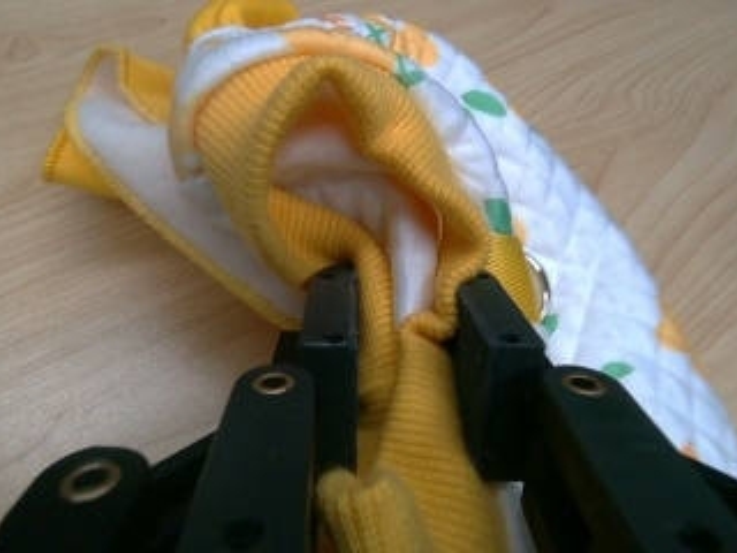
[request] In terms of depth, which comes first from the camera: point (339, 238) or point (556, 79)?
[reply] point (339, 238)
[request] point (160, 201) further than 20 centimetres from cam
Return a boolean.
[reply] false
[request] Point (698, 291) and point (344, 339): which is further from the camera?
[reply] point (698, 291)
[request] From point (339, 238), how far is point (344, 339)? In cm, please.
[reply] 3.1 centimetres
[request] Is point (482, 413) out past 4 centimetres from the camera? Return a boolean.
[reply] true
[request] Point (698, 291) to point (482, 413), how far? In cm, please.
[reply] 16.5 centimetres
